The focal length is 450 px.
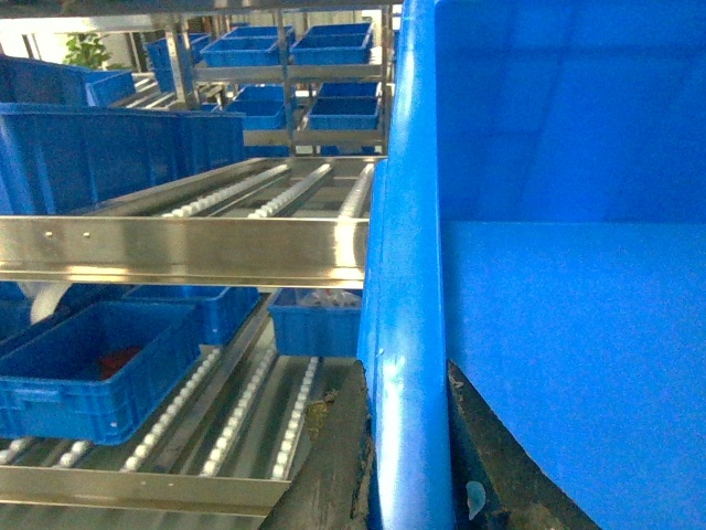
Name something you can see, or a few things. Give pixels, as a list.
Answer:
- blue crate [88,375]

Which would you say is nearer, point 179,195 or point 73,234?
point 73,234

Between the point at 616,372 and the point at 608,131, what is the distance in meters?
0.136

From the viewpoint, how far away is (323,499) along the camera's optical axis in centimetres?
6.6

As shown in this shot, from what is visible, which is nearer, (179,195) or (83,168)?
(83,168)

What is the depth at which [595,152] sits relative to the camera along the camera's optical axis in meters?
0.257

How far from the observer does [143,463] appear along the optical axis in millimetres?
964

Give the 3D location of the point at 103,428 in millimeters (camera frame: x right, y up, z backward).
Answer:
(-549, -323, -932)

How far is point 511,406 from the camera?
0.249 meters

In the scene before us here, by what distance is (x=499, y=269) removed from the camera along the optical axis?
0.956 ft

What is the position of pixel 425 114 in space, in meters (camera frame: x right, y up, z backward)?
(0.021, 0.056, -0.153)

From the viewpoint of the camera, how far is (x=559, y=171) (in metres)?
0.271

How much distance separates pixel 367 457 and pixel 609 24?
210mm

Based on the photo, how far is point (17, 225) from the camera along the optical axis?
2.050 feet

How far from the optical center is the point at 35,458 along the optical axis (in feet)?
3.474

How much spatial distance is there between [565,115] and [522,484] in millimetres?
219

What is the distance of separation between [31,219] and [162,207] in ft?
0.926

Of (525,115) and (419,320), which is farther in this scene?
(525,115)
